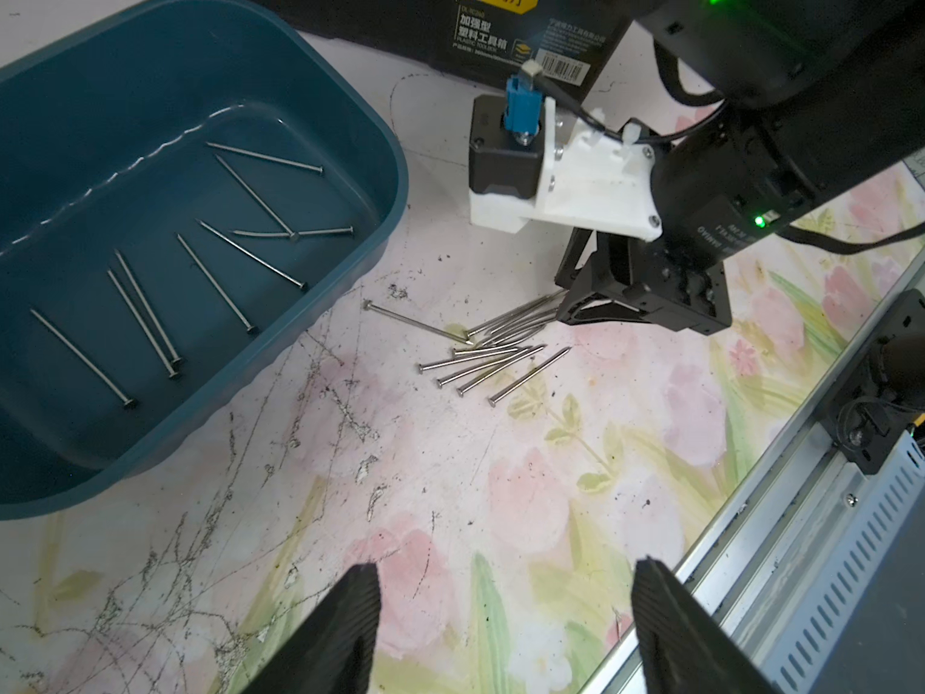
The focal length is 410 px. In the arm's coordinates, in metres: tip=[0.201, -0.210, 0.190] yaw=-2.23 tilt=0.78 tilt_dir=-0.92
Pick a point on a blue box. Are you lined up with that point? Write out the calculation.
Blue box: at (57, 94)
Spot straight below the gripper: (437, 518)
Offset right in the picture ≈ -0.201 m
Offset up in the picture ≈ 0.194 m
Picture right, in the arm's axes = (cos(yaw), sin(yaw)) = (cos(-2.23), sin(-2.23)) = (-0.612, -0.790)
Picture up, in the arm's axes = (-sin(yaw), cos(yaw)) = (0.790, -0.612)
Move = offset right × picture right + offset up × picture up = -0.201 × (-0.612, -0.790) + 0.194 × (0.790, -0.612) = (0.276, 0.040) m
Target = tip + move = (0.201, -0.210) + (0.276, 0.040) = (0.477, -0.170) m
Length of the move = √(0.276² + 0.040²) = 0.279 m
Lined up (within 0.02 m)? 0.279 ≥ 0.02, so no
